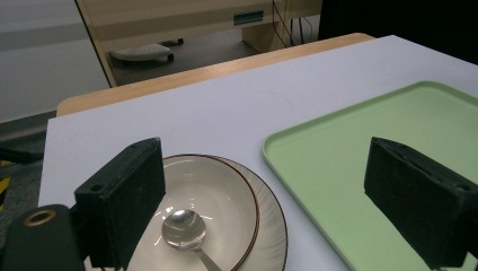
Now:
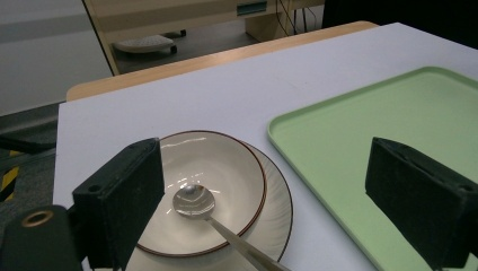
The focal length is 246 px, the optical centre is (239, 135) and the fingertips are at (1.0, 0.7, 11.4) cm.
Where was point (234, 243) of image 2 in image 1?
out of view
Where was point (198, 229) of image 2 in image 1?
[187, 262]
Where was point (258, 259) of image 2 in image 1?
out of view
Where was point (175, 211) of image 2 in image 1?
[163, 241]
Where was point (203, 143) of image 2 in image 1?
[194, 167]
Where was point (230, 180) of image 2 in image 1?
[222, 205]
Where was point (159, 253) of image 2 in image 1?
out of view
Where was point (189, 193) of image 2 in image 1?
[179, 222]
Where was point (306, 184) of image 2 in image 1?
[299, 205]
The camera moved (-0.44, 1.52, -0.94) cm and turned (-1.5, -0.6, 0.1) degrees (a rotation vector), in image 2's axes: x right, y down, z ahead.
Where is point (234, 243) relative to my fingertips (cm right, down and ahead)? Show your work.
Match in image 1: out of view, so can't triangulate
Depth ≈ 14.8 cm
Right of the camera = (x - centre x) · depth / focal length = (234 - 239) · 14.8 / 246 = -0.3 cm
Down from the camera = (y - centre y) · depth / focal length = (243 - 135) · 14.8 / 246 = 6.5 cm
From the fingertips = (right, down, depth) - fingertips = (-0.3, 6.5, 14.8) - (1.0, 0.7, 11.4) = (-1.3, 5.8, 3.4) cm
Between the fingers? no
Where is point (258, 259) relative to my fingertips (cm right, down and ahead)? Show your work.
Match in image 1: out of view, so can't triangulate
Depth ≈ 13.0 cm
Right of the camera = (x - centre x) · depth / focal length = (258 - 239) · 13.0 / 246 = 1.0 cm
Down from the camera = (y - centre y) · depth / focal length = (259 - 135) · 13.0 / 246 = 6.6 cm
From the fingertips = (right, down, depth) - fingertips = (1.0, 6.6, 13.0) - (1.0, 0.7, 11.4) = (0.0, 5.9, 1.6) cm
Between the fingers? no
